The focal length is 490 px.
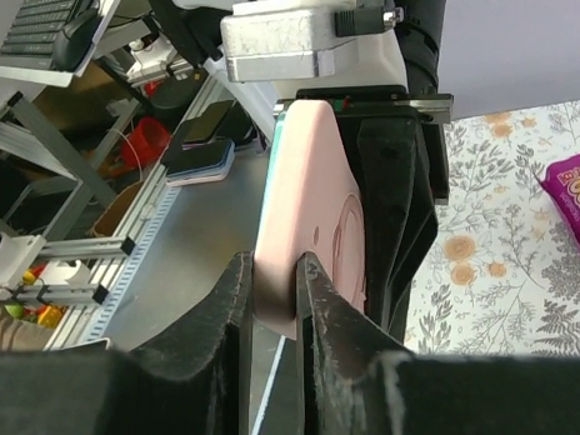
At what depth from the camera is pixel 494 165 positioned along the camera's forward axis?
0.692m

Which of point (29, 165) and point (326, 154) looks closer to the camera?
point (326, 154)

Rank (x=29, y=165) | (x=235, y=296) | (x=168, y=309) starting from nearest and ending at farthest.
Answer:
(x=235, y=296) < (x=168, y=309) < (x=29, y=165)

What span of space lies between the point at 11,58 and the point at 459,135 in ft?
2.553

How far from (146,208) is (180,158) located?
124mm

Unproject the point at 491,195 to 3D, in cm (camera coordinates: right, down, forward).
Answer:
(27.1, -3.0, 66.1)

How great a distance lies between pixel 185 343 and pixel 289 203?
71 millimetres

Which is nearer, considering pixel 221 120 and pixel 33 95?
pixel 221 120

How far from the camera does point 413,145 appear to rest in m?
0.196

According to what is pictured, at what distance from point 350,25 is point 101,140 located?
2937mm

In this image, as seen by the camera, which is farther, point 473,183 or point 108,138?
point 108,138

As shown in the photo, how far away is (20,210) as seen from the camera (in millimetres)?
2586

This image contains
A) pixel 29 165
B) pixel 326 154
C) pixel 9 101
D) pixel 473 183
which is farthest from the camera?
pixel 29 165

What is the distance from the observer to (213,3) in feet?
1.343

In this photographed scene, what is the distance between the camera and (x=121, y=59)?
1848mm

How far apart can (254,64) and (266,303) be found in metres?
0.085

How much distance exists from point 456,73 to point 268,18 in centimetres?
70.9

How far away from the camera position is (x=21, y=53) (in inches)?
32.03

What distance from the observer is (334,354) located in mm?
72

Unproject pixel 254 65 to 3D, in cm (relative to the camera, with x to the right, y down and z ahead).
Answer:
(-1.3, -5.4, 17.1)

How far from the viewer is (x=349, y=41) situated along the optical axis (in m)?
0.171

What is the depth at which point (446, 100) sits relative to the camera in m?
0.201

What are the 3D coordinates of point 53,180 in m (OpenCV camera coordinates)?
(-1.289, -0.200, 2.615)
